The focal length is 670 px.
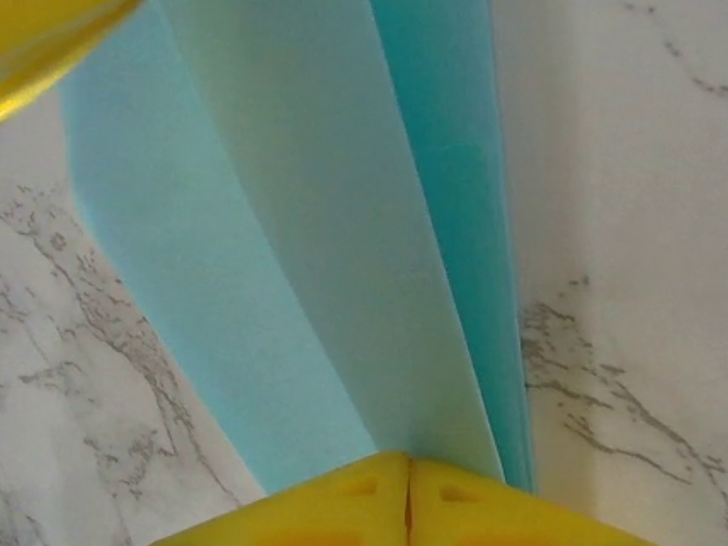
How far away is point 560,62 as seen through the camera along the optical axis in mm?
73

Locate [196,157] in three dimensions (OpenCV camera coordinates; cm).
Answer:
(-2.8, -2.0, 11.4)

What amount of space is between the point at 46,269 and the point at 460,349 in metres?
0.106

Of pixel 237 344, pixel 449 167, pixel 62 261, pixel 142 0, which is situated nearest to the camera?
pixel 142 0

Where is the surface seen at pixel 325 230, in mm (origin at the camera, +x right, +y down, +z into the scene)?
(-5, -6, 99)

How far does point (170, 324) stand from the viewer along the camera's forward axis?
0.127 meters

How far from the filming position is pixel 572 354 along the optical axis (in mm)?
79

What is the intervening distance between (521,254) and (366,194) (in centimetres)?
2.4

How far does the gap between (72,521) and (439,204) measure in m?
0.127

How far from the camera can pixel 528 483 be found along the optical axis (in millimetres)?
85

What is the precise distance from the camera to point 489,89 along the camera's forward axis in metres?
0.080

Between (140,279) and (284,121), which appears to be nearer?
(284,121)

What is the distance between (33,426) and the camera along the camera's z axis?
6.60 inches

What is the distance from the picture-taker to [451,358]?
0.089 metres

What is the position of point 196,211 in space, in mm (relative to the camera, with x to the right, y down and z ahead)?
(-29, -11, 117)

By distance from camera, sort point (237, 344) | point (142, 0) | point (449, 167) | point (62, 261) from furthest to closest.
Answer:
point (62, 261)
point (237, 344)
point (449, 167)
point (142, 0)

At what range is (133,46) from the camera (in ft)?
0.398

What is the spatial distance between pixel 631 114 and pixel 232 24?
0.211 ft

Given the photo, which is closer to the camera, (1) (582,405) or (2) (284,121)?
(1) (582,405)

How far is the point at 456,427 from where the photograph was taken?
3.55 inches

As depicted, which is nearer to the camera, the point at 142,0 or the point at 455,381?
the point at 142,0

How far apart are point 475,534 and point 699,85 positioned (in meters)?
0.052

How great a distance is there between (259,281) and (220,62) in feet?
0.117
